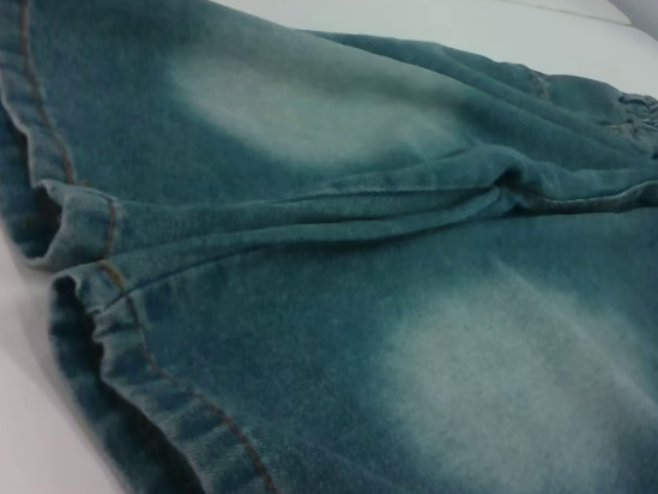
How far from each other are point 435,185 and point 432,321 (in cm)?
6.4

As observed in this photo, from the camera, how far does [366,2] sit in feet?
1.795

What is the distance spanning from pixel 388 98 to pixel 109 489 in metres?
0.278

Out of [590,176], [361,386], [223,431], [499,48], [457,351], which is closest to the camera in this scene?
[223,431]

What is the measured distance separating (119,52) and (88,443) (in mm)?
195

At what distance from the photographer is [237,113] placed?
1.146ft

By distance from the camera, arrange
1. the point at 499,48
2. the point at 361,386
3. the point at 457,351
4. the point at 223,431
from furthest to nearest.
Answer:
the point at 499,48
the point at 457,351
the point at 361,386
the point at 223,431

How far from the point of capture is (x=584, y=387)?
1.029 ft

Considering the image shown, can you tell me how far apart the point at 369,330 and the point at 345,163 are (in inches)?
4.31

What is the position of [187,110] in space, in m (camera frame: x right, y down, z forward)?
(-0.064, -0.062, 0.331)

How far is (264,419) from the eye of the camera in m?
0.230

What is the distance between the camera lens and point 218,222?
262mm

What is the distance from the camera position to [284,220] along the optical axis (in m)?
0.277

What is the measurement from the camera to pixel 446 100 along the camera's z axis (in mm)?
429

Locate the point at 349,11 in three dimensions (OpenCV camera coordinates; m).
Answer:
(0.014, -0.168, 0.520)

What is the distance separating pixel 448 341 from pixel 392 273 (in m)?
0.037

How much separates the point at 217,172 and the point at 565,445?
0.177 m

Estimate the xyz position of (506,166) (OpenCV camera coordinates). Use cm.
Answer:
(8.6, -3.9, 35.3)

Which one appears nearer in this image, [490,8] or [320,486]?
[320,486]

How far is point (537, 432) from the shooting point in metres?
0.283

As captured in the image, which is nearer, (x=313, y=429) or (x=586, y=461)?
(x=313, y=429)

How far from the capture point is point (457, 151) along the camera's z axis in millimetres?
412

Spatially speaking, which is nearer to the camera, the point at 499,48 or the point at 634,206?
the point at 634,206
